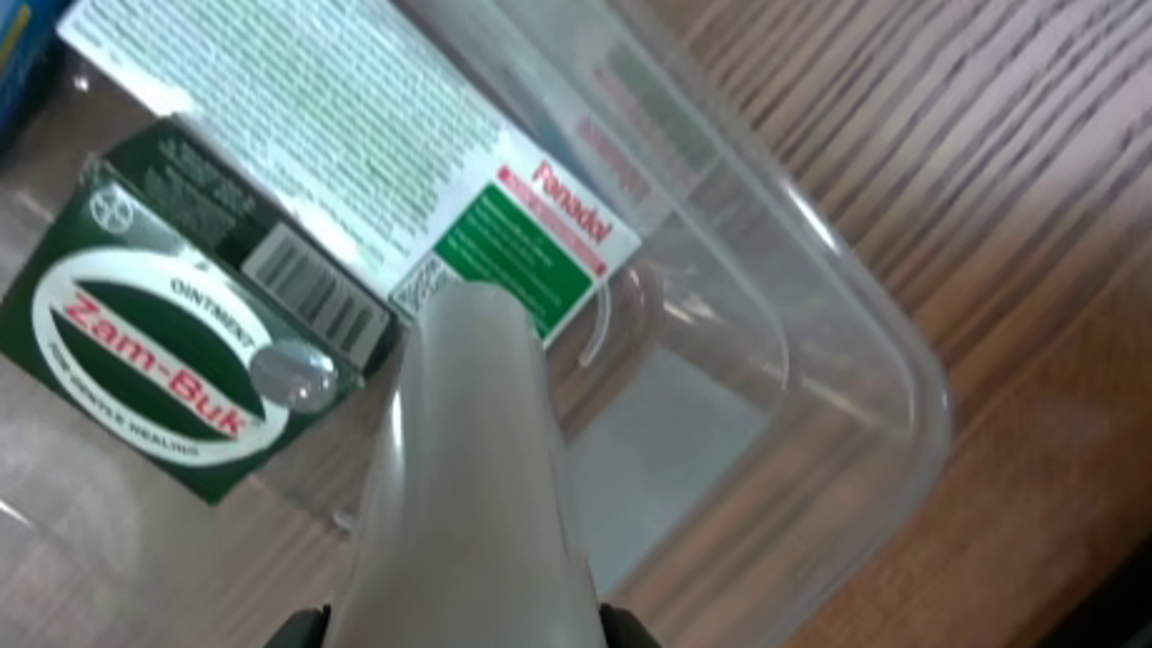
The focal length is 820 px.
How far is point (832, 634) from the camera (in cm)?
25.7
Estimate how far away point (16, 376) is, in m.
0.20
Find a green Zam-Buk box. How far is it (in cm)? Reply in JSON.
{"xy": [181, 313], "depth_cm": 16.3}
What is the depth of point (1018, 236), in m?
0.23
